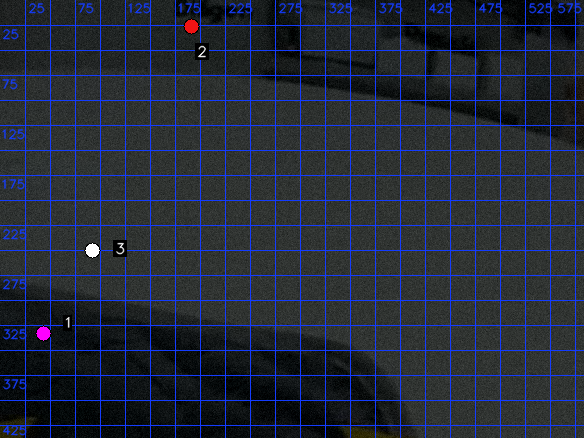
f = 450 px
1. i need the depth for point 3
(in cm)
20.0 cm
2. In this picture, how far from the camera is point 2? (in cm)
233.7 cm
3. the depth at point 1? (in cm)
13.9 cm
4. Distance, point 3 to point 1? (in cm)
6.8 cm
